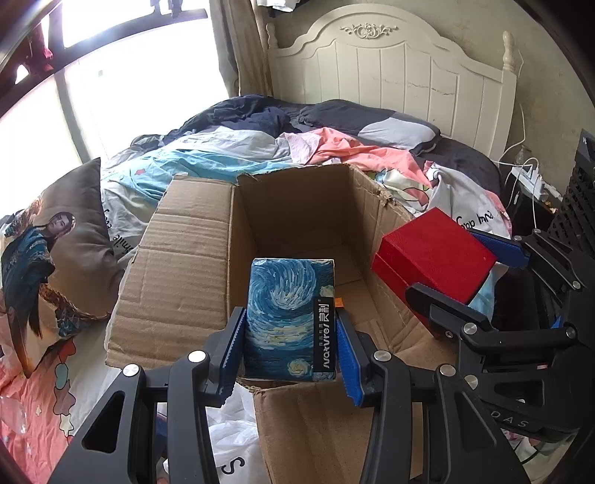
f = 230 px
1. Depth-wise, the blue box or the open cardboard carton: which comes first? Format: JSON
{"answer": "blue box"}
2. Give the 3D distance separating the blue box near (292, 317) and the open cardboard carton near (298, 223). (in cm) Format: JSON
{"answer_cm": 25.5}
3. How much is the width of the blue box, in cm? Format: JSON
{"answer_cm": 4.3}
